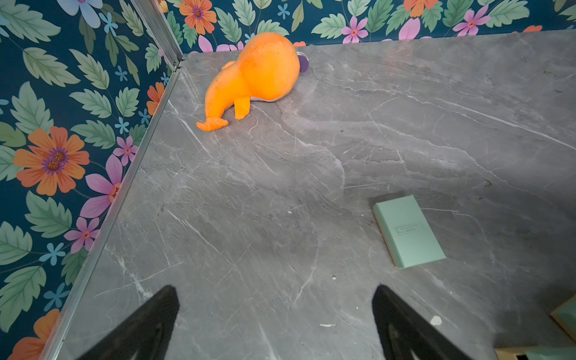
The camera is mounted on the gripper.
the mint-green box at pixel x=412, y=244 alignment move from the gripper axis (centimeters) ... 17.0 right, 9.5 down
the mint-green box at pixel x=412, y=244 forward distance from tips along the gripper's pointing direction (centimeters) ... 13.2
